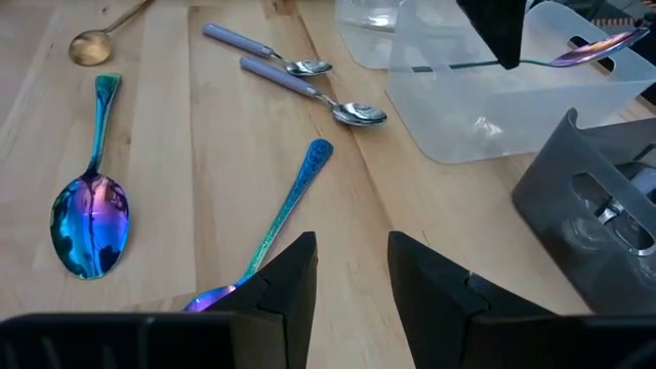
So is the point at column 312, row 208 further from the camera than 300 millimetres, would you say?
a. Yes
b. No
b.
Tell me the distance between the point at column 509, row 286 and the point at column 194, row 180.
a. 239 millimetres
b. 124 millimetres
a.
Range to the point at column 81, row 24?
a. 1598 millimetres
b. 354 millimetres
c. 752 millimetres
b.
